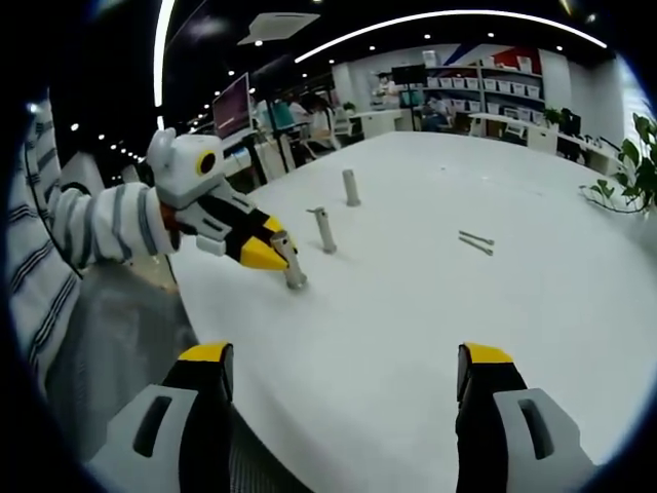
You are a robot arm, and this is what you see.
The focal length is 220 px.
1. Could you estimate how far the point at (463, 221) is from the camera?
About 287 millimetres from the camera.
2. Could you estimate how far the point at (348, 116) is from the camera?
About 3240 millimetres from the camera.
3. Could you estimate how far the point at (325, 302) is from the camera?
About 226 millimetres from the camera.
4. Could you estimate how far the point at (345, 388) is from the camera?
About 148 millimetres from the camera.
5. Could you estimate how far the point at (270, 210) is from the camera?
About 465 millimetres from the camera.
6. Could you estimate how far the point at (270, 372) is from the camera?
About 169 millimetres from the camera.
